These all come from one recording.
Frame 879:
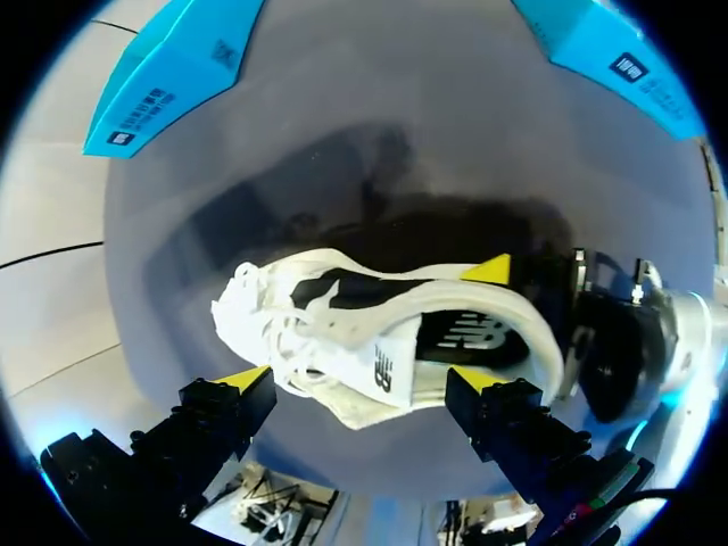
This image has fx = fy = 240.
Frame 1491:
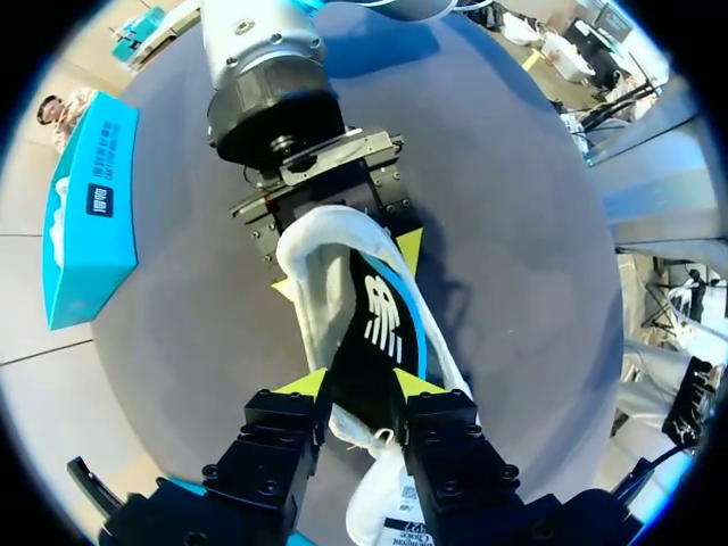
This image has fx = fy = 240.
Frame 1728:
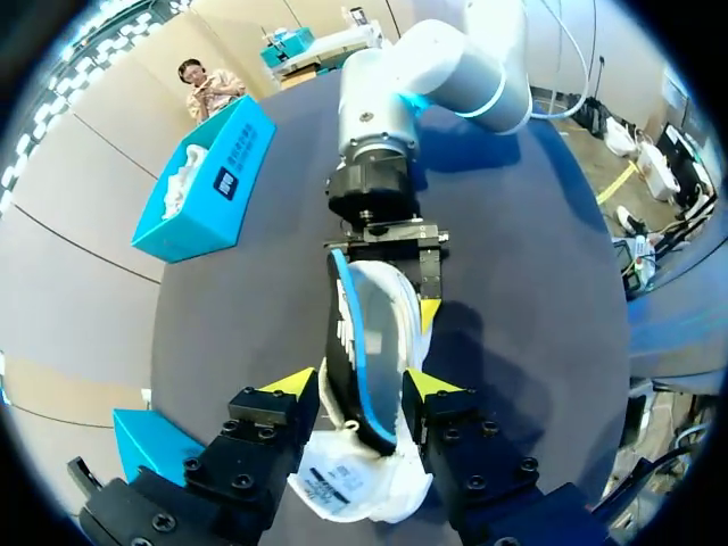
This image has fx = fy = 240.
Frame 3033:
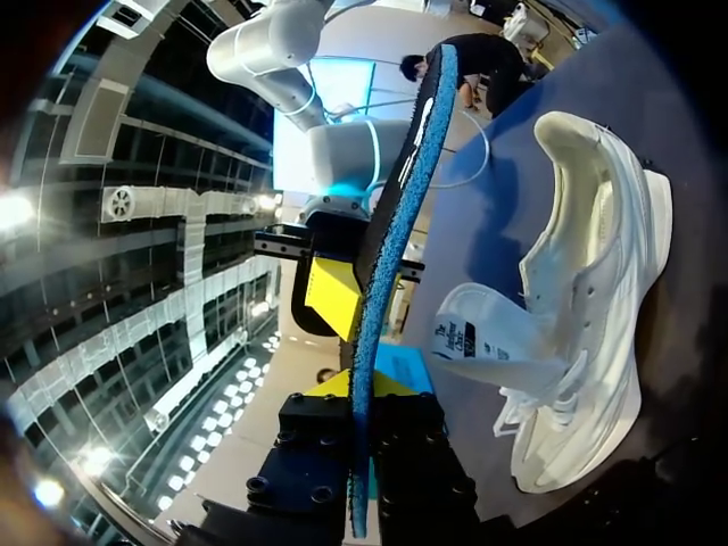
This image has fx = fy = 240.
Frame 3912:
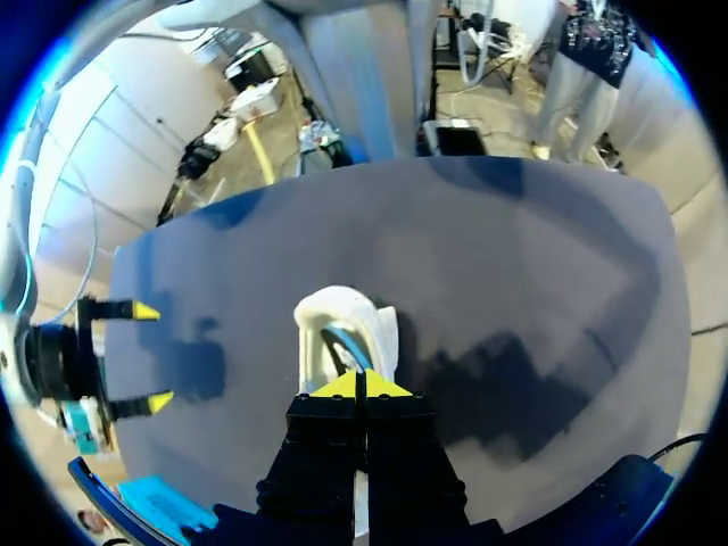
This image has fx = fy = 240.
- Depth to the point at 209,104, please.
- ~163.9 cm
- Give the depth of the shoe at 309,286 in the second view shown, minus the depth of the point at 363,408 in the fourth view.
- 6.4 cm
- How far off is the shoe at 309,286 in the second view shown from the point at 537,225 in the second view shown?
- ~23.4 cm
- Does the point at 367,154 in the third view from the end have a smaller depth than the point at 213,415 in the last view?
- yes
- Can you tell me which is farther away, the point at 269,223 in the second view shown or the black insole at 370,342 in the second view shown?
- the point at 269,223 in the second view shown
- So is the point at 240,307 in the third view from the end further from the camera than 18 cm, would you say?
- yes
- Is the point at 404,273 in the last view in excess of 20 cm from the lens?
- yes
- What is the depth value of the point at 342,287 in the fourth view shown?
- ~9.7 cm
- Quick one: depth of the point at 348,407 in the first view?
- ~11.9 cm
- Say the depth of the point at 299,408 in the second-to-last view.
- ~6.6 cm
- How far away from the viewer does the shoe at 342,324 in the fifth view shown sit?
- ~19.1 cm
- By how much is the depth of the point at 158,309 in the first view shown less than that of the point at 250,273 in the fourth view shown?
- 586.0 cm
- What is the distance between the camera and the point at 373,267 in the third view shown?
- ~18.9 cm
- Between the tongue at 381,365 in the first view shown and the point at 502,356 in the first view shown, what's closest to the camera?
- the tongue at 381,365 in the first view shown
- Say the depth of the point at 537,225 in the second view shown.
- ~20.2 cm
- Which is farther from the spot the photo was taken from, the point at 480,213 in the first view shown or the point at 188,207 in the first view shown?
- the point at 188,207 in the first view shown
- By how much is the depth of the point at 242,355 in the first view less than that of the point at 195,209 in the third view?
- 11.7 cm
